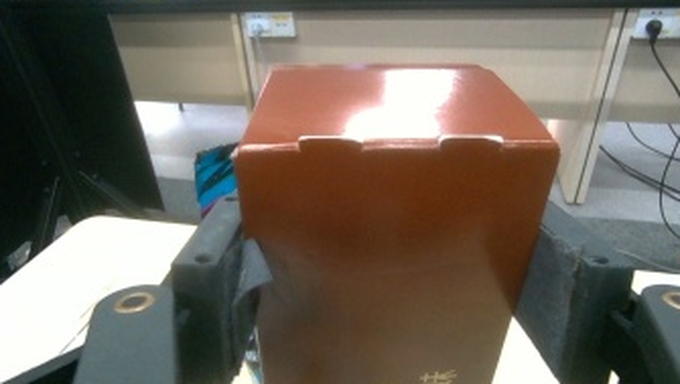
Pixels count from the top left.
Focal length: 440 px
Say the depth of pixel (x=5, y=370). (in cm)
The camera is 36 cm from pixel (x=5, y=370).
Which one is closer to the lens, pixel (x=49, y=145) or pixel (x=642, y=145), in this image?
Pixel (x=49, y=145) is closer to the camera.
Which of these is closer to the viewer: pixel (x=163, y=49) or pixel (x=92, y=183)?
Pixel (x=92, y=183), by the look of it.
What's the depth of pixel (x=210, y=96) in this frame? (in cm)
Roughly 168 cm from the viewpoint.
